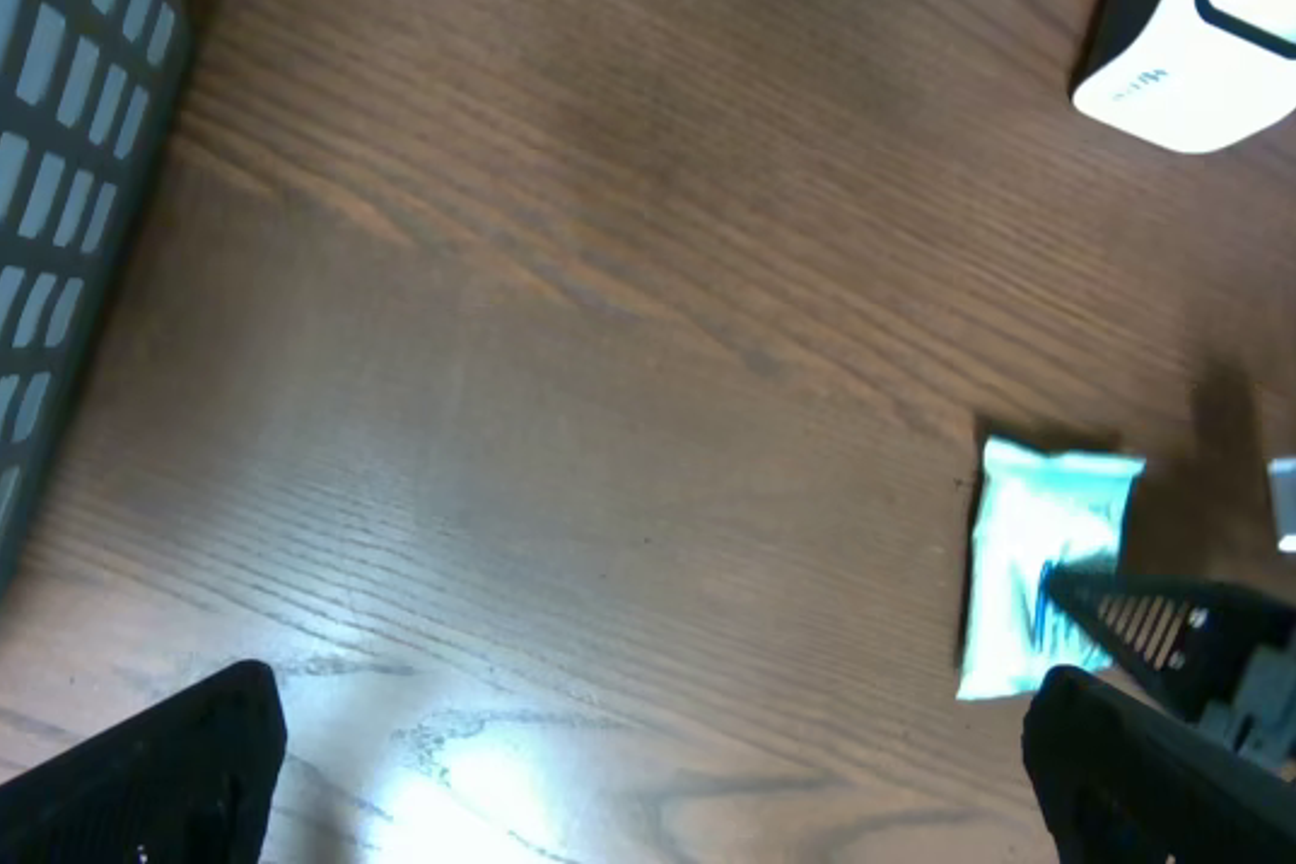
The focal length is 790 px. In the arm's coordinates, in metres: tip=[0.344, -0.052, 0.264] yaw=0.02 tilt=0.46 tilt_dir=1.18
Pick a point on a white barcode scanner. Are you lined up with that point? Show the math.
White barcode scanner: at (1205, 63)
Where the gripper would land: (529, 479)
Gap right in the image ≈ 0.298 m
Gap up in the image ≈ 0.193 m
Image right, in the arm's axes = (cos(yaw), sin(yaw)) = (cos(0.02), sin(0.02)) = (1.000, 0.020)
Image up, in the arm's axes = (-sin(yaw), cos(yaw)) = (-0.020, 1.000)
Move = gap right × image right + gap up × image up = 0.298 × (1.000, 0.020) + 0.193 × (-0.020, 1.000) = (0.294, 0.199) m
New position = tip + move = (0.344, -0.052) + (0.294, 0.199) = (0.638, 0.147) m
Distance to move = √(0.294² + 0.199²) = 0.355 m
Lined up (within 0.02 m)? 0.355 ≥ 0.02, so no
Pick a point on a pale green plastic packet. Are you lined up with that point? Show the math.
Pale green plastic packet: at (1055, 498)
Where the gripper would land: (529, 479)
Gap right in the image ≈ 0.275 m
Gap up in the image ≈ -0.011 m
Image right, in the arm's axes = (cos(yaw), sin(yaw)) = (cos(0.02), sin(0.02)) = (1.000, 0.020)
Image up, in the arm's axes = (-sin(yaw), cos(yaw)) = (-0.020, 1.000)
Move = gap right × image right + gap up × image up = 0.275 × (1.000, 0.020) + (-0.011) × (-0.020, 1.000) = (0.275, -0.005) m
New position = tip + move = (0.344, -0.052) + (0.275, -0.005) = (0.619, -0.057) m
Distance to move = √(0.275² + (-0.005)²) = 0.275 m
Lined up (within 0.02 m)? 0.275 ≥ 0.02, so no
